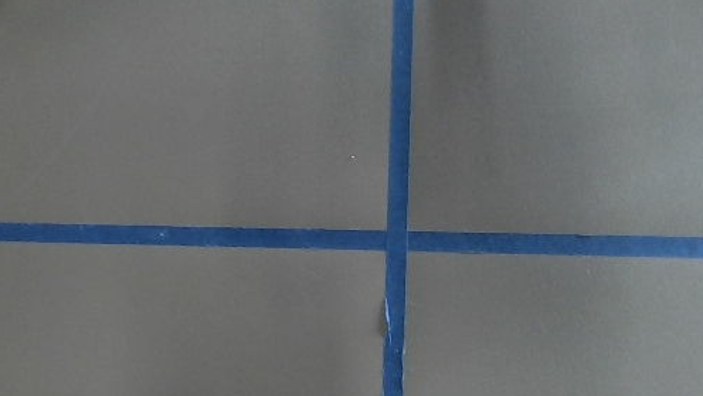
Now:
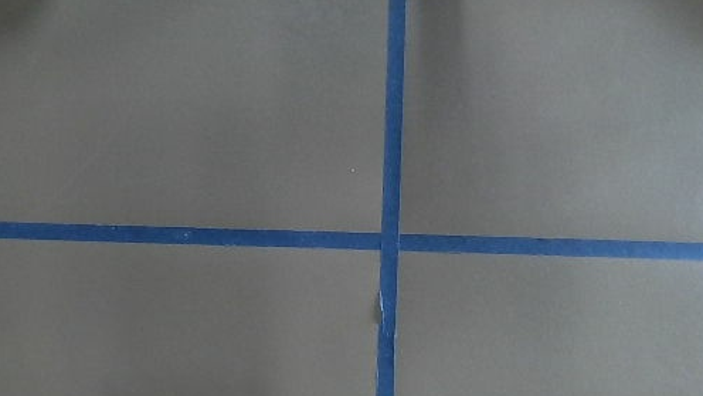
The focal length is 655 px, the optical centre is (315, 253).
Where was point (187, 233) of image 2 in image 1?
[164, 233]
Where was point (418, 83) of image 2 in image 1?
[430, 54]
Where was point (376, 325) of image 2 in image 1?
[381, 339]
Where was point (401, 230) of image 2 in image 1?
[411, 227]
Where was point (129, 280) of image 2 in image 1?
[99, 287]
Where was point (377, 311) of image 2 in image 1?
[382, 323]
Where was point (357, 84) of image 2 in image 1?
[359, 57]
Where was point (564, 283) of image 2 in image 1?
[609, 288]
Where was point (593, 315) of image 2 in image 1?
[644, 328]
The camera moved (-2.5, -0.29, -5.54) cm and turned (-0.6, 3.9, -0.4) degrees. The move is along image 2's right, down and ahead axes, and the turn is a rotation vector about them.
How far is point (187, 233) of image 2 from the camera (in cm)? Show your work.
In image 1: (164, 233)
Lens distortion: small
With the camera's turn undone = (164, 233) rotated by (0.6, -3.9, 0.4) degrees = (116, 224)
Parallax in x = 116 - 187 = -71 px
Pixels from centre = 116 - 315 = -199 px
Depth = (focal length * move right - pixels from centre * move ahead) / parallax = (655 * (-2.5) - (-199) * (-5.54)) / (-71) = (-1637.5 - 1102.46) / (-71) = -2739.96 / (-71) = 38.6 cm
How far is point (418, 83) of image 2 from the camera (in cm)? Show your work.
In image 1: (430, 54)
Lens distortion: small
With the camera's turn undone = (430, 54) rotated by (0.6, -3.9, 0.4) degrees = (386, 49)
Parallax in y = 49 - 83 = -34 px
Pixels from centre = 49 - 253 = -204 px
Depth = (focal length * move down - pixels from centre * move ahead) / parallax = (655 * (-0.29) - (-204) * (-5.54)) / (-34) = (-189.95 - 1130.16) / (-34) = -1320.11 / (-34) = 38.8 cm
